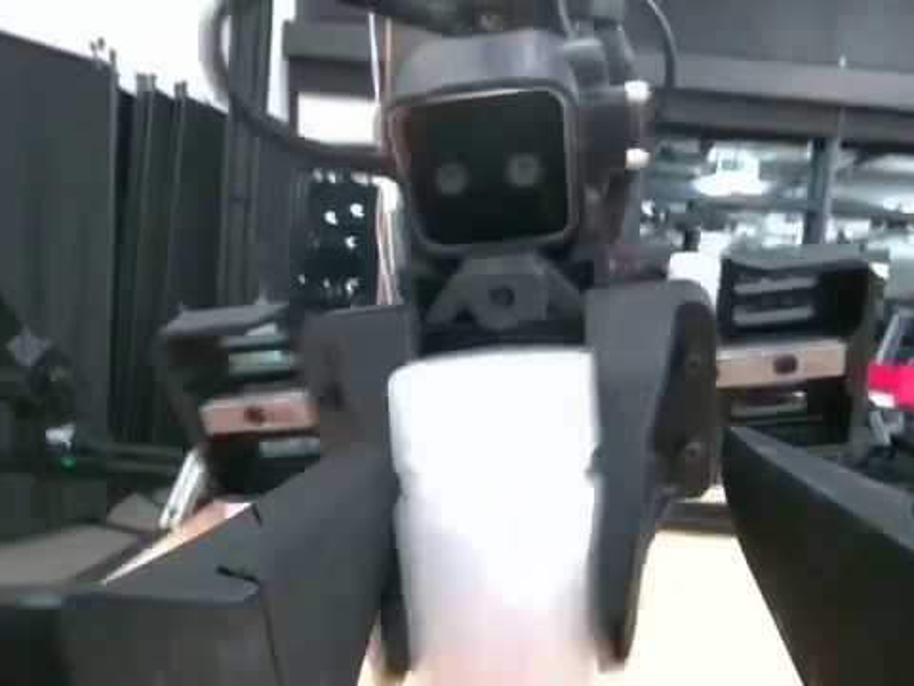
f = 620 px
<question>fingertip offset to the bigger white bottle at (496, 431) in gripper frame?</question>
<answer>Left 1.3 cm, up 1.0 cm, back 1.2 cm</answer>
